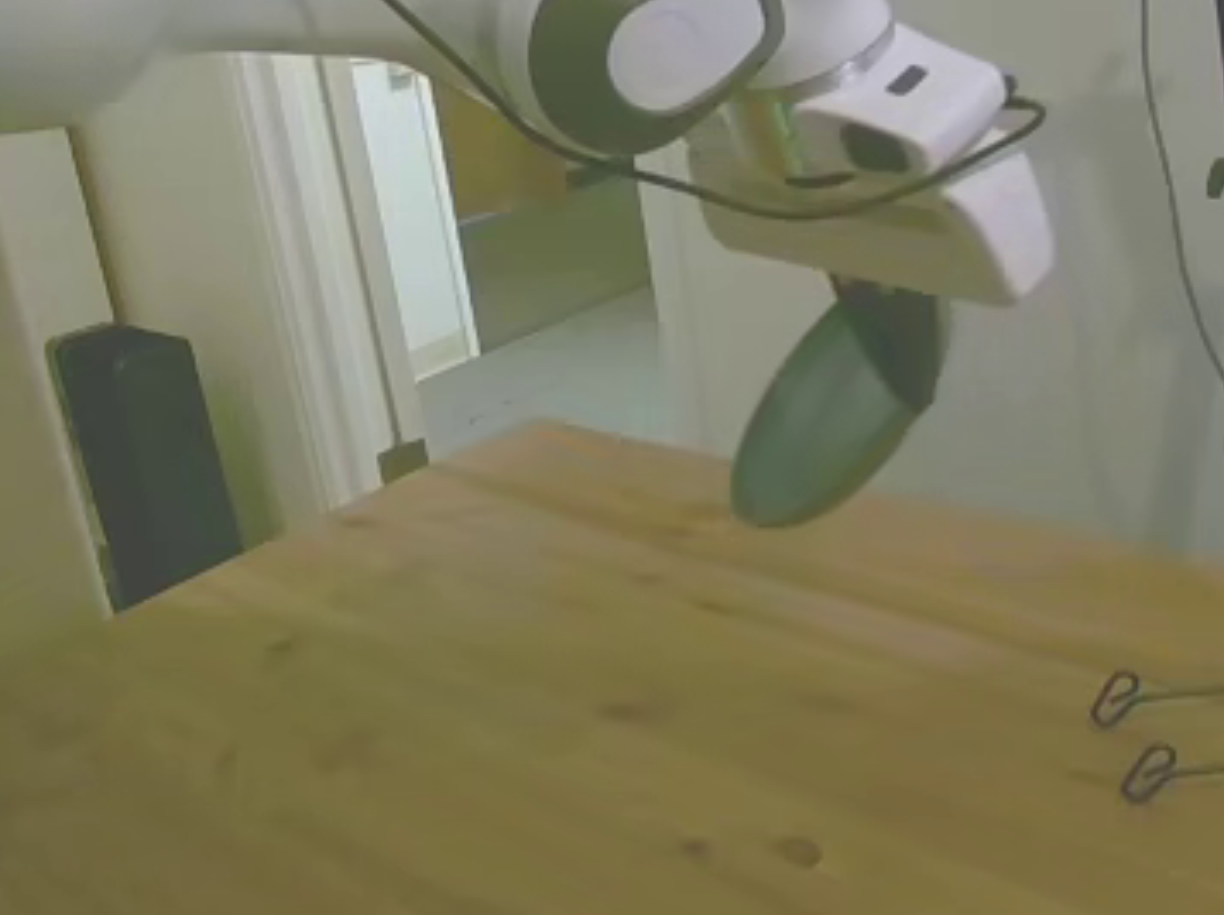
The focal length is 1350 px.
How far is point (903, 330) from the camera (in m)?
0.69
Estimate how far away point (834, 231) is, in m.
0.66
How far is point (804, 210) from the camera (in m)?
0.67
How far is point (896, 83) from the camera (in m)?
0.59
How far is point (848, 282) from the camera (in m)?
0.69
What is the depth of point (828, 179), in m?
0.62
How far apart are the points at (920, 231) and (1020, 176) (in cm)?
5.2
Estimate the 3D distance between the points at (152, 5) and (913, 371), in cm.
40.9
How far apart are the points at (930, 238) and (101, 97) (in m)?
0.35
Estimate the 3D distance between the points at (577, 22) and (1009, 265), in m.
0.22
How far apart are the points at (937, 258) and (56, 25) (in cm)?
37.3
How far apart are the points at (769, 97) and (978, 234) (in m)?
0.11
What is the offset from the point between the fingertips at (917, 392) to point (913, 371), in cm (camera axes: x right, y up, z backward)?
-0.6, 1.3, 2.9
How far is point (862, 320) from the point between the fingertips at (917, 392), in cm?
5.8
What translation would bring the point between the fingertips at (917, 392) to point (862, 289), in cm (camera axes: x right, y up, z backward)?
-3.4, 5.6, 4.3
